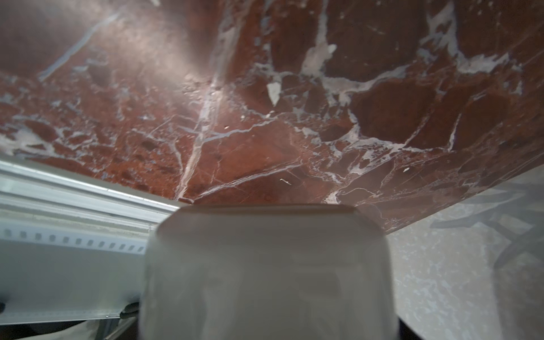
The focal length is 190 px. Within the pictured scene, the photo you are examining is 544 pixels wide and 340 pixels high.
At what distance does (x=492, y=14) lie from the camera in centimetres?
12.1

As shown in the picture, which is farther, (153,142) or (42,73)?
(153,142)

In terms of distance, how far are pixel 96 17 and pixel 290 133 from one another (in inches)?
5.19

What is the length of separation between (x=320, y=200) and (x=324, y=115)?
126 mm

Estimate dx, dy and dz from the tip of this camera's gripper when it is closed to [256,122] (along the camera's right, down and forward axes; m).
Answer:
(-0.008, -0.087, 0.055)

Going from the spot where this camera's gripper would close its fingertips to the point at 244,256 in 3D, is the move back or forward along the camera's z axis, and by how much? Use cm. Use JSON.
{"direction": "back", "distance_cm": 3.0}

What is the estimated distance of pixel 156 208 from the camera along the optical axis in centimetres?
21.0

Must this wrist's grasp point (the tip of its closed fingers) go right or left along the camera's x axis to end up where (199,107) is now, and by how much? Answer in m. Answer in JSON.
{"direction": "left", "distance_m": 0.047}

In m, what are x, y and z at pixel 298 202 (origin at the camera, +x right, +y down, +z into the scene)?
(0.042, 0.038, 0.249)

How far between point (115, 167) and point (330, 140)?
188 mm

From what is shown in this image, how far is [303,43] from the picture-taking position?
11.5 centimetres

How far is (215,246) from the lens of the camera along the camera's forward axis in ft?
0.224

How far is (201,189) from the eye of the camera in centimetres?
20.0

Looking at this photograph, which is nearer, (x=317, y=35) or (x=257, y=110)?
(x=317, y=35)

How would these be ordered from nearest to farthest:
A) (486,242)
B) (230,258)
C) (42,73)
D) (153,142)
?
(230,258)
(42,73)
(153,142)
(486,242)

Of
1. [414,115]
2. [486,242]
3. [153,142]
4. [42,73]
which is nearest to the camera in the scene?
[42,73]

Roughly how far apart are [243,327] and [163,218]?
20.9 cm

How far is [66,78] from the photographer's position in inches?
4.30

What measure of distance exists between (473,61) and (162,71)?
22.0cm

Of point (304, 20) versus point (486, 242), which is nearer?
point (304, 20)

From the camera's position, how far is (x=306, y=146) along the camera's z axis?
17.8 centimetres

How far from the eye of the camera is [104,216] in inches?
8.05

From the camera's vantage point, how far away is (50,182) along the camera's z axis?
15.9 cm

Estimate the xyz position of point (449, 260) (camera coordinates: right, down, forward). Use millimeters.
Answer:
(365, 164, 378)

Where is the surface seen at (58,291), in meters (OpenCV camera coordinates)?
(-0.366, 0.198, 0.336)

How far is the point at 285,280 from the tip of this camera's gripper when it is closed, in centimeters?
4.2

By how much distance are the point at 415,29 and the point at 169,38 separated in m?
0.148
